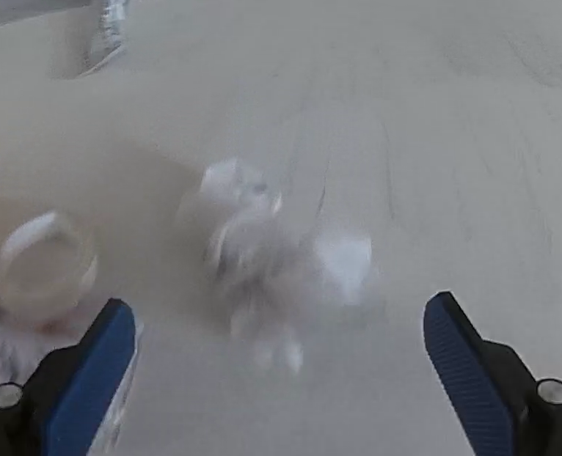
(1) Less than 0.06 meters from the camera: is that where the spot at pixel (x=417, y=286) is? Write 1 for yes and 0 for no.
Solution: 0
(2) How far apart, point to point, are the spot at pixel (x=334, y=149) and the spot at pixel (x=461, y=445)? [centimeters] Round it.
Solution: 11 centimeters.
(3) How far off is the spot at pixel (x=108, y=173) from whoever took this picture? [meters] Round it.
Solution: 0.17 meters.
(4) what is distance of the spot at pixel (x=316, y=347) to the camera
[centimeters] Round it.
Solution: 14 centimeters.
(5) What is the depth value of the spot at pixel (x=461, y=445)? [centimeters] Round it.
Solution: 13 centimeters.
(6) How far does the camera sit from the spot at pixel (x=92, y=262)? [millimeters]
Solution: 159 millimeters.
